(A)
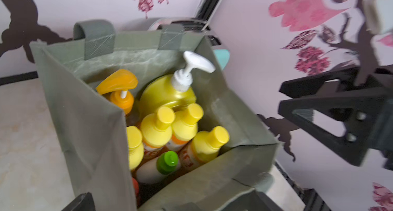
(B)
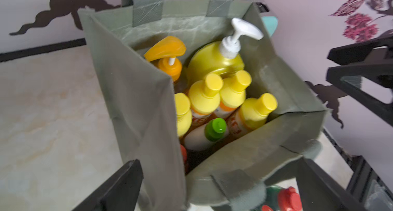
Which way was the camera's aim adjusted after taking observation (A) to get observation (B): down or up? Down.
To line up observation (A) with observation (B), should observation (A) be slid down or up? Up.
